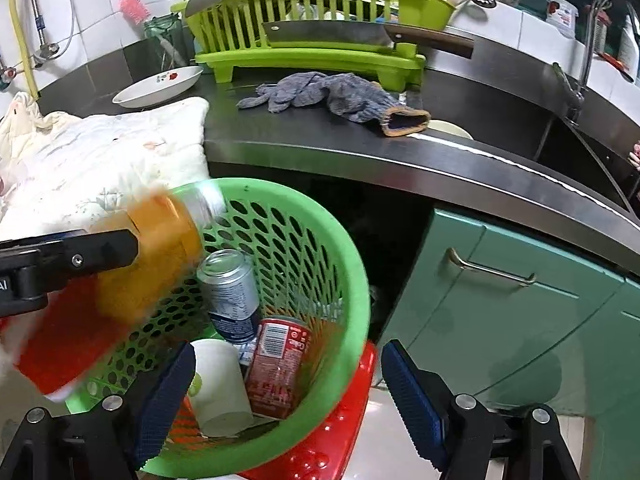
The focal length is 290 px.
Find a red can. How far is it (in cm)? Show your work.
Pixel: (278, 367)
Endpoints: (250, 362), (299, 371)
Span in pixels = √((299 - 250)² + (371 - 362)²) = 50 px
True span ≈ 5.3 cm
Distance = focal length · true span / span in pixels = 290 · 5.3 / 50 = 30.7 cm
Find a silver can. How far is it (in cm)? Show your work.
Pixel: (230, 296)
Endpoints: (207, 305), (257, 288)
Span in pixels = √((257 - 207)² + (305 - 288)²) = 53 px
True span ≈ 6.1 cm
Distance = focal length · true span / span in pixels = 290 · 6.1 / 53 = 33.4 cm
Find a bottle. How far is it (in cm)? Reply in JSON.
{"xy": [130, 286], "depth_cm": 14.1}
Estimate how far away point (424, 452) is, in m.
0.07
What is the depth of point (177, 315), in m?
0.36
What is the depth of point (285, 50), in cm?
35.5
